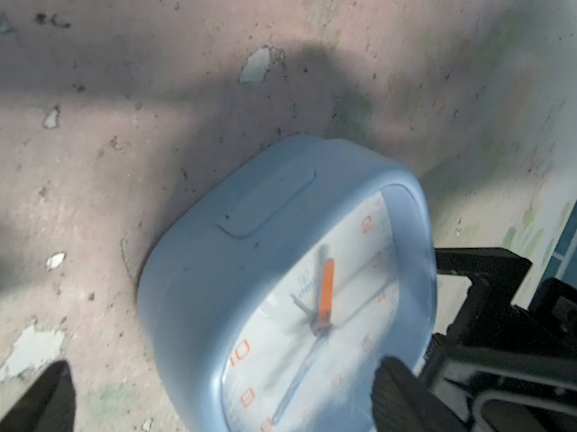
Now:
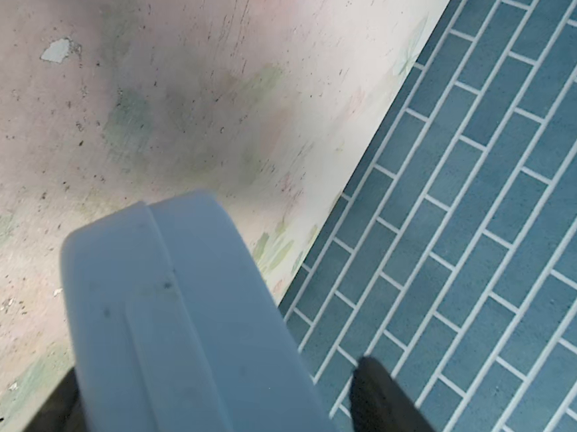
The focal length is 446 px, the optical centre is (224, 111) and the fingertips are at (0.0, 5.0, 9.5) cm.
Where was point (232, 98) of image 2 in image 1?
[466, 69]
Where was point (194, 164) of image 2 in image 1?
[426, 165]
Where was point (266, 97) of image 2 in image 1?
[506, 55]
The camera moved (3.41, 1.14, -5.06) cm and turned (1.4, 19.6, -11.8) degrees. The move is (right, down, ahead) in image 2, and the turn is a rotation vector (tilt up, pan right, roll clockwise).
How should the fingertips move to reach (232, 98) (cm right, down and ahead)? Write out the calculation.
In image 1: (466, 69)
Lens distortion: small
Without the rotation = (466, 69) rotated by (-1.4, -19.6, 11.8) degrees = (296, 114)
Disparity in x = 296 − 232 = 64 px
Pixels from centre = 296 − 224 = 72 px
Depth = (focal length × move right − pixels from centre × move ahead) / disparity = (446 × 3.41 − 72 × (-5.06)) / 64 = (1520.86 − (-364.32)) / 64 = 1885.18 / 64 = 29.5 cm
Right of the camera = (x − centre x) × depth / focal length = (232 − 224) × 29.5 / 446 = 0.5 cm
Down from the camera = (y − centre y) × depth / focal length = (98 − 111) × 29.5 / 446 = -0.9 cm
From the fingertips = (right, down, depth) − fingertips = (0.5, -0.9, 29.5) − (0.0, 5.0, 9.5) = (0.5, -5.9, 20.0) cm
Is that point where the fingertips would close? no
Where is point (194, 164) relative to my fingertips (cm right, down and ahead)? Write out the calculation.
In image 1: (426, 165)
Lens distortion: small
Without the rotation = (426, 165) rotated by (-1.4, -19.6, 11.8) degrees = (248, 193)
Disparity in x = 248 − 194 = 54 px
Pixels from centre = 248 − 224 = 24 px
Depth = (focal length × move right − pixels from centre × move ahead) / disparity = (446 × 3.41 − 24 × (-5.06)) / 54 = (1520.86 − (-121.44)) / 54 = 1642.3 / 54 = 30.4 cm
Right of the camera ≈ -2.0 cm
Down from the camera ≈ 3.3 cm
From the fingertips = (right, down, depth) − fingertips = (-2.0, 3.3, 30.4) − (0.0, 5.0, 9.5) = (-2.0, -1.7, 20.9) cm
Is that point where the fingertips would close? no
